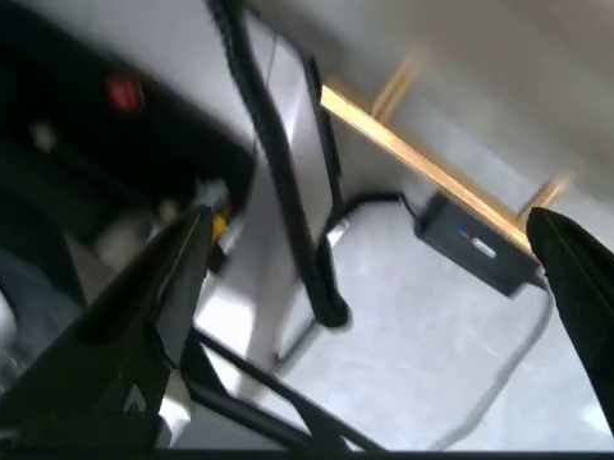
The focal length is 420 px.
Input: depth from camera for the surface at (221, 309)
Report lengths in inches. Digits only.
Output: 18.8
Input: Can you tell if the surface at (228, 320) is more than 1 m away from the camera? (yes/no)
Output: no
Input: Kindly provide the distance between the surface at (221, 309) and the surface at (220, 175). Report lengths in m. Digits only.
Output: 0.151
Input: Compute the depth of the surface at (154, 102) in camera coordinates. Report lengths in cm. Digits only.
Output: 41.7
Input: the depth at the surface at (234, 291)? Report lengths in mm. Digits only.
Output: 464
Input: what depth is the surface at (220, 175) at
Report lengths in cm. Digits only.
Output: 43.6
